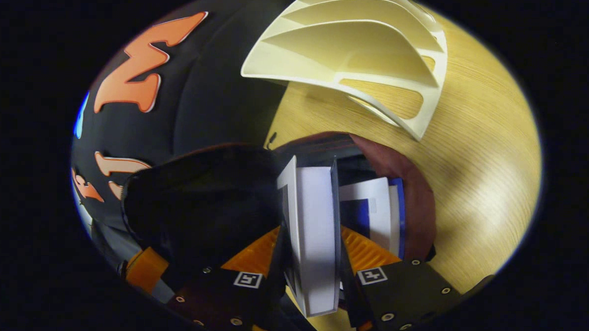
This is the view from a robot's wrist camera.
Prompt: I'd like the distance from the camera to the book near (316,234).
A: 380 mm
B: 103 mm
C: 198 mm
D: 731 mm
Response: B

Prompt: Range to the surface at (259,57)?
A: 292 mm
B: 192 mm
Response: B

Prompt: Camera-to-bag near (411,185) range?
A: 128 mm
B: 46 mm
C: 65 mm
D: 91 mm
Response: A

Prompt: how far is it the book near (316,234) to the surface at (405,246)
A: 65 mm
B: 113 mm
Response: B

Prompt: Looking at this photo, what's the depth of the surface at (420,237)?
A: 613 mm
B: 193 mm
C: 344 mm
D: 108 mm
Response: D

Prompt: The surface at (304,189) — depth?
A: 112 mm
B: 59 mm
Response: A

